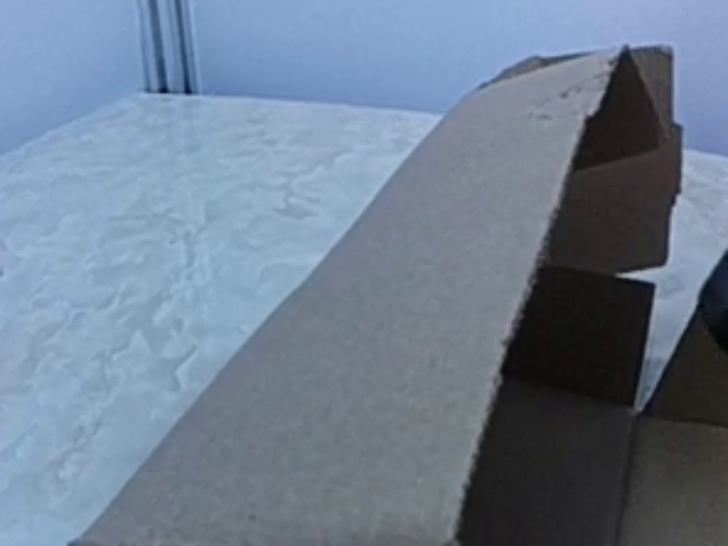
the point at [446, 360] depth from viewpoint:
0.09m.
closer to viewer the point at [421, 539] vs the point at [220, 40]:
The point at [421, 539].
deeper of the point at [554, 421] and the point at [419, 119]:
The point at [419, 119].
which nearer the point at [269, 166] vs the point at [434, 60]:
The point at [269, 166].
